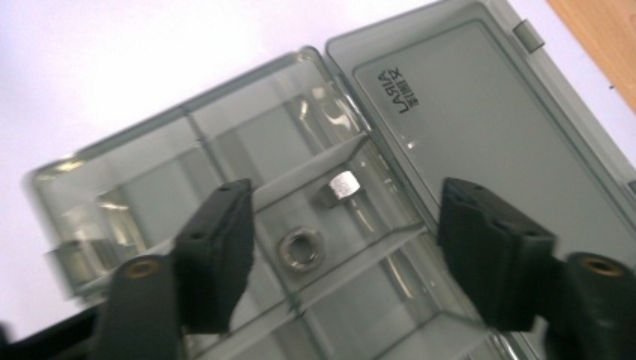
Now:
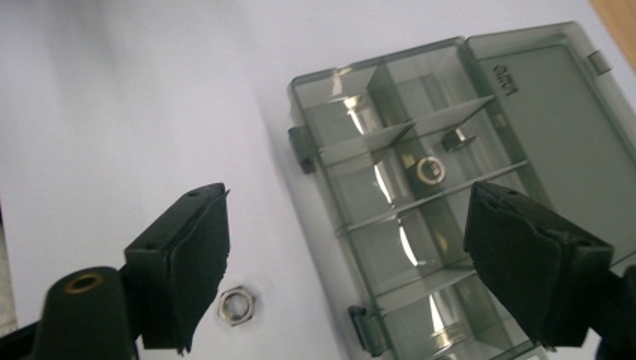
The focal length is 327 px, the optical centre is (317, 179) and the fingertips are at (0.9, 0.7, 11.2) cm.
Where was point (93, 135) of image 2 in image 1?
out of view
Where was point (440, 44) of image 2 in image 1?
[278, 63]
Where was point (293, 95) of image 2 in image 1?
[37, 196]
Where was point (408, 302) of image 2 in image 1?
out of view
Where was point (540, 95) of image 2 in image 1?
[453, 98]
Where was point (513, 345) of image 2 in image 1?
out of view
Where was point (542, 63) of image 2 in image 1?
[451, 52]
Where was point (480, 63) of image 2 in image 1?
[356, 75]
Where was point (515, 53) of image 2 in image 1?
[409, 46]
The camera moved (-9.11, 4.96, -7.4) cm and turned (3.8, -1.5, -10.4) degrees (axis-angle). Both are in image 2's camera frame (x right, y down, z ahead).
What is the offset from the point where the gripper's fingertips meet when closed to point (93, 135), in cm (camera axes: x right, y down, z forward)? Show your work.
Same point in image 1: out of view, so can't triangulate
Estimated depth ≈ 21.9 cm
Right of the camera = (x − centre x) × depth ÷ focal length = (93 − 317) × 21.9 ÷ 327 = -15.0 cm
Down from the camera = (y − centre y) × depth ÷ focal length = (135 − 179) × 21.9 ÷ 327 = -2.9 cm
From the fingertips = (right, down, depth) − fingertips = (-15.0, -2.9, 21.9) − (0.9, 0.7, 11.2) = (-15.9, -3.6, 10.7) cm
Between the fingers? no
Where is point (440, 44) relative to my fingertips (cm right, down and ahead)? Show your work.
Same point in image 1: (278, 63)
Lens distortion: small
With the camera's turn undone = (278, 63) rotated by (-3.8, 1.5, 10.4) degrees = (306, 83)
Parallax in x = 306 − 440 = -134 px
Pixels from centre = 306 − 317 = -11 px
Depth = (focal length × move right − pixels from centre × move ahead) ÷ parallax = (327 × (-9.11) − (-11) × (-7.4)) ÷ (-134) = (-2978.97 − 81.4) ÷ (-134) = -3060.37 ÷ (-134) = 22.8 cm
Right of the camera = (x − centre x) × depth ÷ focal length = (440 − 317) × 22.8 ÷ 327 = 8.6 cm
Down from the camera = (y − centre y) × depth ÷ focal length = (44 − 179) × 22.8 ÷ 327 = -9.4 cm
From the fingertips = (right, down, depth) − fingertips = (8.6, -9.4, 22.8) − (0.9, 0.7, 11.2) = (7.7, -10.1, 11.6) cm
Between the fingers? no
